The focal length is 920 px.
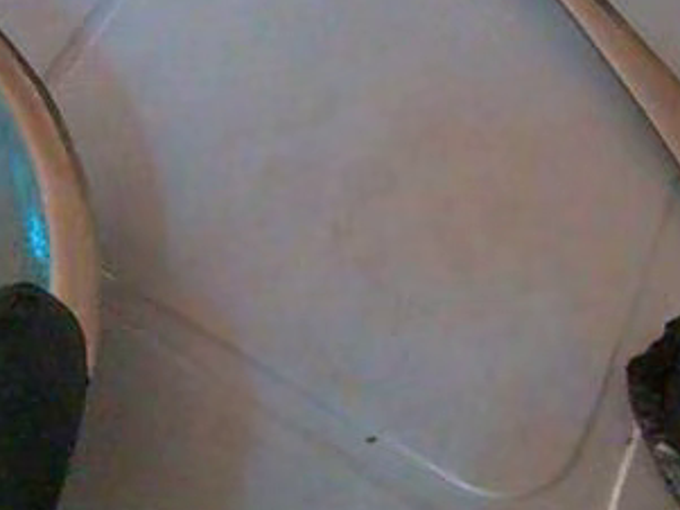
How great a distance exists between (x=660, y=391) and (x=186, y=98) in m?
0.09

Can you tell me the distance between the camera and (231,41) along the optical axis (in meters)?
0.16

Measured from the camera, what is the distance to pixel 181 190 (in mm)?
142

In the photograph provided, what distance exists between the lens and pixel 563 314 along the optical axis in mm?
123

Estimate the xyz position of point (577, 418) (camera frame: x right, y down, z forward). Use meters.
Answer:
(0.029, 0.020, 0.113)

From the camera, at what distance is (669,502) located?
0.11 meters

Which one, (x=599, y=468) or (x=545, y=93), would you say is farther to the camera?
(x=545, y=93)

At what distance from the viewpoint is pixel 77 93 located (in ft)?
0.52

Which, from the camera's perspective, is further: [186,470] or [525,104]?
[525,104]

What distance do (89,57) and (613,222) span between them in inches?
3.72

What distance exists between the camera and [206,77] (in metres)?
0.15

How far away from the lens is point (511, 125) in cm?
14.1

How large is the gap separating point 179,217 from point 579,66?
0.220 feet

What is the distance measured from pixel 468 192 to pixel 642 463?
46 mm

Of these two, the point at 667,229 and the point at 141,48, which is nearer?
the point at 667,229

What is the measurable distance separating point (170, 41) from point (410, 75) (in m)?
0.04

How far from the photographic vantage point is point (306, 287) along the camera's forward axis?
12.9cm

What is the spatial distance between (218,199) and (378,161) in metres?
0.03

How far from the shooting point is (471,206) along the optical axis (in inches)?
5.28

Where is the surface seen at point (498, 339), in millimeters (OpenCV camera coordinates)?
(21, 11, 121)

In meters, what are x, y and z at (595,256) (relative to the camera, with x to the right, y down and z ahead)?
(0.035, 0.000, 0.127)
